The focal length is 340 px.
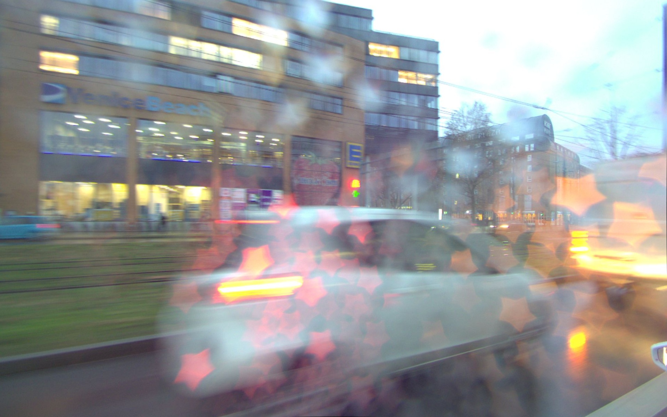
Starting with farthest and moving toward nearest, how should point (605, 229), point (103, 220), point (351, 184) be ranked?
point (351, 184) > point (103, 220) > point (605, 229)

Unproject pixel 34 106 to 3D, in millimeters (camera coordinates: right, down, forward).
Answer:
(-26580, -8848, 30205)

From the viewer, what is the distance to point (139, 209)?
108 feet

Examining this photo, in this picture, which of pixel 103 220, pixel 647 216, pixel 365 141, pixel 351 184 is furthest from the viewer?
pixel 365 141

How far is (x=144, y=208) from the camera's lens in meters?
33.2

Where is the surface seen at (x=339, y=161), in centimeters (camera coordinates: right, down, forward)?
(40, -597, 4258)

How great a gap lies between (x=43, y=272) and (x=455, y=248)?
10.5 m

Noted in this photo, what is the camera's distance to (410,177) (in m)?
50.2

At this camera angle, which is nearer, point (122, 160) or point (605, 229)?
point (605, 229)

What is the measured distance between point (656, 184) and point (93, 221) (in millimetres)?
36370

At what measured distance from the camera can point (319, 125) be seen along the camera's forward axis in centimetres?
619

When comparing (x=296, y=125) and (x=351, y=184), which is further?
(x=351, y=184)

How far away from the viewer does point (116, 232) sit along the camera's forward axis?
26.4 m

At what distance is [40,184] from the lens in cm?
3051

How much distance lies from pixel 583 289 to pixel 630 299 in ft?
2.34

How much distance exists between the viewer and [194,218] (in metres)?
35.0

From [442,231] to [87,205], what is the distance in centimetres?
3763

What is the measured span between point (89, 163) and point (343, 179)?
2615 cm

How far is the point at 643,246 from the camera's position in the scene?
224 inches

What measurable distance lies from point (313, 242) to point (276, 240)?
260 mm

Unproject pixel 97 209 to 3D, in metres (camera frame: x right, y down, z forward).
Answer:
(-22.23, -0.11, 31.91)

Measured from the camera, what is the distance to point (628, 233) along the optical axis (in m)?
5.85

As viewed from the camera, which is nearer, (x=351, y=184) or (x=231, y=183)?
(x=231, y=183)
